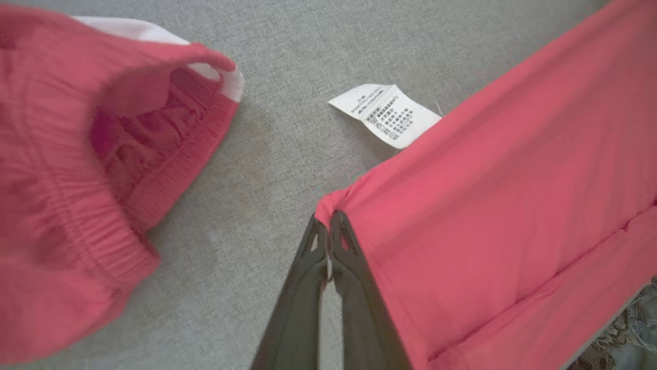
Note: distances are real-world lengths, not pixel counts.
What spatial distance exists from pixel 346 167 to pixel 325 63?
0.218ft

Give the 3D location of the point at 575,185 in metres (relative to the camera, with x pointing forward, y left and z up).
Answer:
(0.181, -0.186, 0.008)

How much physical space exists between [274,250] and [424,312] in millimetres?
100

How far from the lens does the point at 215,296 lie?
0.131 m

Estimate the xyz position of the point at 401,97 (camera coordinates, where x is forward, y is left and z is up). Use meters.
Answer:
(0.158, -0.046, 0.063)

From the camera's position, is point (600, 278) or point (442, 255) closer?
point (442, 255)

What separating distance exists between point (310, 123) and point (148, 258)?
0.105 m

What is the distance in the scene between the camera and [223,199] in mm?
135

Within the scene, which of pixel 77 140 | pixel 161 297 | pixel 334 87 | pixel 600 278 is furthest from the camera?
pixel 600 278

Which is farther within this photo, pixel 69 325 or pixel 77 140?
pixel 69 325

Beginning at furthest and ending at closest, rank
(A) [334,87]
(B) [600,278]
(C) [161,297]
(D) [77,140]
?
1. (B) [600,278]
2. (A) [334,87]
3. (C) [161,297]
4. (D) [77,140]

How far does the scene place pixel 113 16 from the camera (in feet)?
0.452

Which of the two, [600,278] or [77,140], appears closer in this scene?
[77,140]

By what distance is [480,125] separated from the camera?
0.156 m

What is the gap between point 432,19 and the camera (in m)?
0.173

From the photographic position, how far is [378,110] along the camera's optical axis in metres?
0.155

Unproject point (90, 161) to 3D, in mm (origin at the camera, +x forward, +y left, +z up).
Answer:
(74, 73, 11)

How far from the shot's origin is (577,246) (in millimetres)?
181

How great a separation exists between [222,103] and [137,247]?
77mm

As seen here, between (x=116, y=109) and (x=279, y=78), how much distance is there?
8.6cm

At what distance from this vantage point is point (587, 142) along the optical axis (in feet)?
0.607

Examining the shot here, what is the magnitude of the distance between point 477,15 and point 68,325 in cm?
29.4

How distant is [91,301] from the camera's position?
9.1 centimetres
